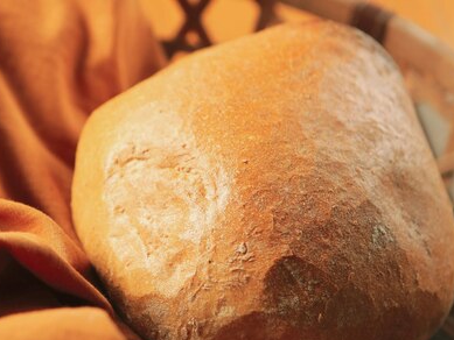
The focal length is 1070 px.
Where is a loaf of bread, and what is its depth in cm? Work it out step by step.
Position in the image: (272, 213)
Edges: (104, 105), (437, 325)
Apparent size = sqrt((437 - 104)^2 + (325 - 105)^2) = 399 px
Physical size ≈ 18.0 cm
Distance from the camera = focal length * physical size / apparent size = 1070 * 18.0 / 399 = 48.3 cm
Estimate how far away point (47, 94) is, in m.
0.585
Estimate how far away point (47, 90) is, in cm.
58.6
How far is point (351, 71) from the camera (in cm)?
53.4
